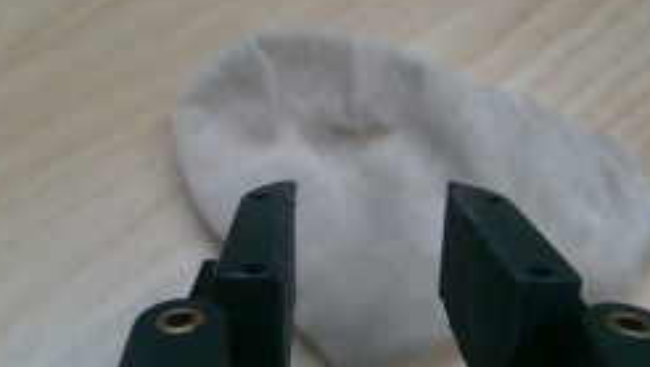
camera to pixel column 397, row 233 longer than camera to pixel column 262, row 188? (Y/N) Y
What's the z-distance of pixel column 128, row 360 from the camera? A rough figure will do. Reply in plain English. The depth of pixel column 128, row 360 is 0.06 m.
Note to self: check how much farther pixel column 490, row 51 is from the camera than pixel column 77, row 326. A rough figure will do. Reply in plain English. Relative to the camera, pixel column 490, row 51 is deeper than pixel column 77, row 326 by 0.06 m.
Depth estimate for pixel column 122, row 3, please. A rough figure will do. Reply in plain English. The distance between the lens and pixel column 122, row 3 is 0.20 m.
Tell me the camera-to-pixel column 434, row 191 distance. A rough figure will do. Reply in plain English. The distance between the lens and pixel column 434, row 191 is 0.17 m.
